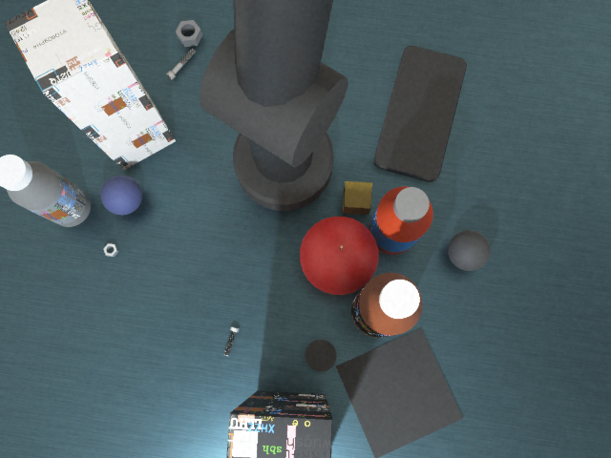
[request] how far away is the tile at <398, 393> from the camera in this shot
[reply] About 562 mm.
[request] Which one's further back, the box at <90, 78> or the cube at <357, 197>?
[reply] The cube.
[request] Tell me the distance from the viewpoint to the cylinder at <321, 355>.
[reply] About 552 mm.
